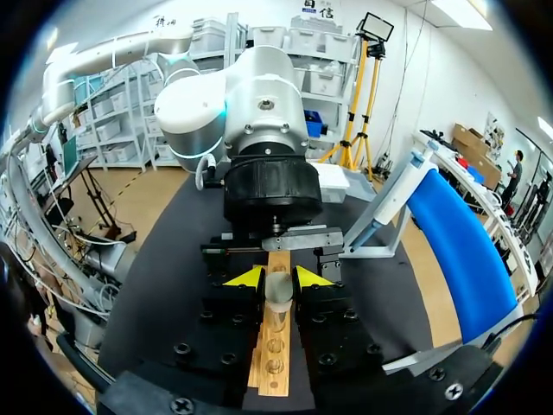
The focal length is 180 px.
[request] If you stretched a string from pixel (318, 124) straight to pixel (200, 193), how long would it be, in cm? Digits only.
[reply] 138.7
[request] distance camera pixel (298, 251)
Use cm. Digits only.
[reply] 40.0
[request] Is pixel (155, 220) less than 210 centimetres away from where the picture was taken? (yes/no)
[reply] yes
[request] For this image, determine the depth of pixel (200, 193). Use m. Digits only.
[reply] 0.540
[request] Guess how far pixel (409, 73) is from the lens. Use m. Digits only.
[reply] 1.465
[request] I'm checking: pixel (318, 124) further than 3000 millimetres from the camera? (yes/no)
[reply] no
